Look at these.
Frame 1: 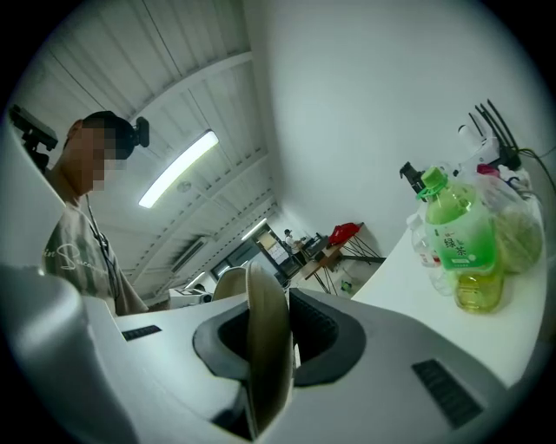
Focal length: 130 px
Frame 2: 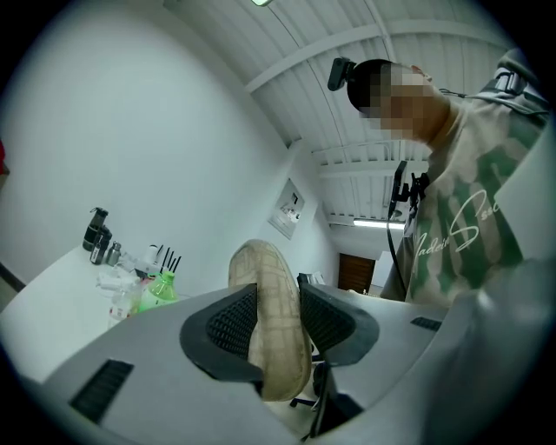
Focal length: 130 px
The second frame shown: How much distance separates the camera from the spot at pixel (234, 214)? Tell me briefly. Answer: The depth of the spot at pixel (234, 214) is 1.22 meters.
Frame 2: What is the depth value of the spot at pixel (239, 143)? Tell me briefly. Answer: The spot at pixel (239, 143) sits 1.17 meters from the camera.
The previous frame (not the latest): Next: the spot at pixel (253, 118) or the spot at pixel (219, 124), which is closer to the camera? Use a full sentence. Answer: Weighing the spot at pixel (253, 118) against the spot at pixel (219, 124) for camera distance, the nearer is the spot at pixel (219, 124).
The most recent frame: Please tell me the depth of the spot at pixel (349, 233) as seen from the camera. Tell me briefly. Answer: The spot at pixel (349, 233) sits 3.37 meters from the camera.
